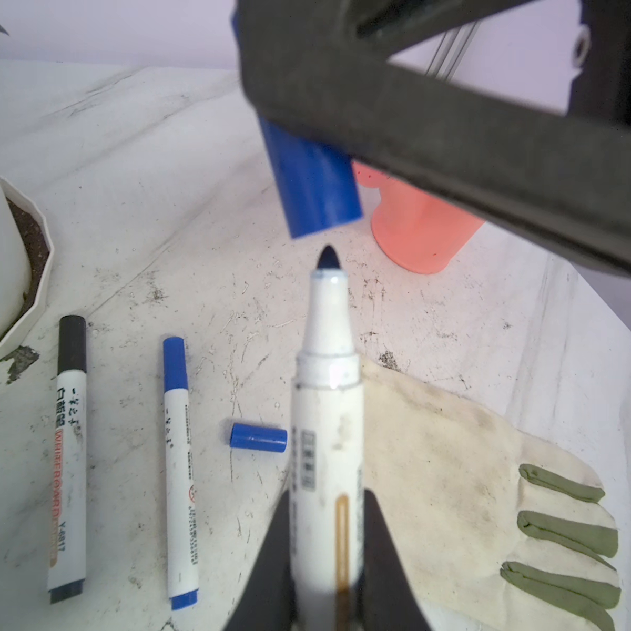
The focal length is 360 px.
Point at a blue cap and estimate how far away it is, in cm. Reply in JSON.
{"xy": [176, 379], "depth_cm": 21.9}
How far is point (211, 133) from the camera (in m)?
0.36
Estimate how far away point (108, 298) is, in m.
0.24
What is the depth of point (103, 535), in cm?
18.1
